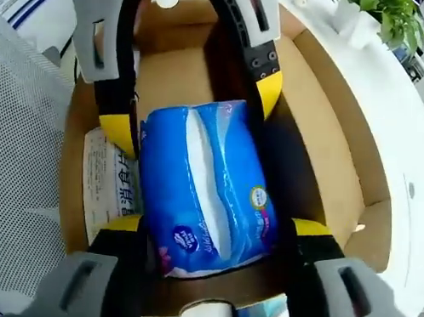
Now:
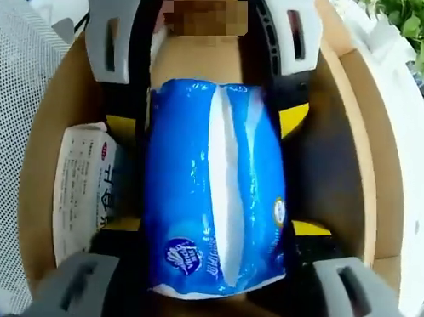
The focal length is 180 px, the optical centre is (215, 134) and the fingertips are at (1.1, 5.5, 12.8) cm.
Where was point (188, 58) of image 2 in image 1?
[165, 70]
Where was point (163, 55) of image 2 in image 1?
[145, 71]
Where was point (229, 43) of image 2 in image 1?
[196, 51]
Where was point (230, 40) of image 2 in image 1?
[196, 48]
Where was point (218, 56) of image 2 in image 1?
[189, 64]
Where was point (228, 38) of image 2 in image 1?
[196, 48]
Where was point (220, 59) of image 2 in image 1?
[190, 67]
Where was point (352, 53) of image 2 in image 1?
[303, 33]
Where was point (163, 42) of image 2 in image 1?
[144, 60]
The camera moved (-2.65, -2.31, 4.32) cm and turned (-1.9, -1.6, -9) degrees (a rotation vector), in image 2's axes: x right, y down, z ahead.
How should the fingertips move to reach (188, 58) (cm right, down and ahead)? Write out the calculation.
In image 1: (165, 70)
Lens distortion: too large to triangulate
Estimated depth ≈ 18.1 cm
Right of the camera ≈ -2.9 cm
Down from the camera ≈ -8.3 cm
From the fingertips = (right, down, depth) − fingertips = (-2.9, -8.3, 18.1) − (1.1, 5.5, 12.8) = (-4.0, -13.8, 5.3) cm
Between the fingers? no
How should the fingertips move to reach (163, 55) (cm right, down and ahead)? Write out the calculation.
In image 1: (145, 71)
Lens distortion: too large to triangulate
Estimated depth ≈ 17.7 cm
Right of the camera ≈ -5.6 cm
Down from the camera ≈ -8.7 cm
From the fingertips = (right, down, depth) − fingertips = (-5.6, -8.7, 17.7) − (1.1, 5.5, 12.8) = (-6.7, -14.2, 4.9) cm
Between the fingers? no
